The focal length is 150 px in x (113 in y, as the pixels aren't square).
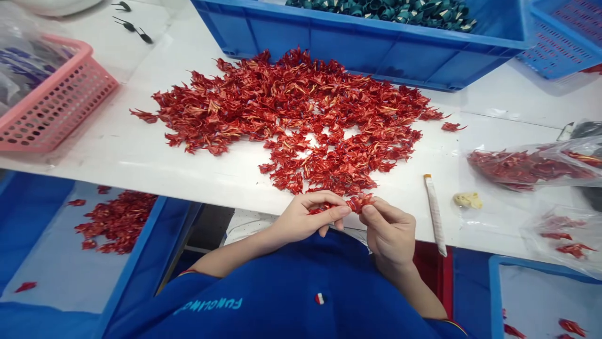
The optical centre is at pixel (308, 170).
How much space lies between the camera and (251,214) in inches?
13.62

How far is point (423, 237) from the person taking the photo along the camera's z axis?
0.877ft

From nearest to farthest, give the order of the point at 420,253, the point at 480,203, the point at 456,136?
the point at 480,203 → the point at 456,136 → the point at 420,253

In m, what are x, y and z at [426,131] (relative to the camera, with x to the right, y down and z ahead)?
(0.262, -0.115, 0.328)

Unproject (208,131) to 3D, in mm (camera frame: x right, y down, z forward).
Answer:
(-201, -103, 293)

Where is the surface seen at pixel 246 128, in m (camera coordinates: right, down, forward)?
(-0.121, -0.108, 0.284)

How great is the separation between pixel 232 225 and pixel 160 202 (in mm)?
198

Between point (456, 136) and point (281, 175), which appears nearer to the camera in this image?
point (281, 175)

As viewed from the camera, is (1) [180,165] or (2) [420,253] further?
(2) [420,253]

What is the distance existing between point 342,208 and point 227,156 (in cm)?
25.6

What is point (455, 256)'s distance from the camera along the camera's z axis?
0.355m

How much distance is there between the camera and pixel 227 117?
0.933ft

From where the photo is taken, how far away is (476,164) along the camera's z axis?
0.300 m

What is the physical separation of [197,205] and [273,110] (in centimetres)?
46.3

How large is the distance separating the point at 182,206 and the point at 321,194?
18.99 inches

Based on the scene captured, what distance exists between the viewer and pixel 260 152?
303mm

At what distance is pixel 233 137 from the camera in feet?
0.973

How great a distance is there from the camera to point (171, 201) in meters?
0.404

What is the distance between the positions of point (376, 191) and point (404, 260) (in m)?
0.141

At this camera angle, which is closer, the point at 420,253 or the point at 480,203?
the point at 480,203

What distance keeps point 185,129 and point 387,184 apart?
41.4 centimetres

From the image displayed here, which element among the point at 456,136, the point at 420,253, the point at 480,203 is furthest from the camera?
the point at 420,253

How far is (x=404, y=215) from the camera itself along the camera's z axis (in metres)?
0.189
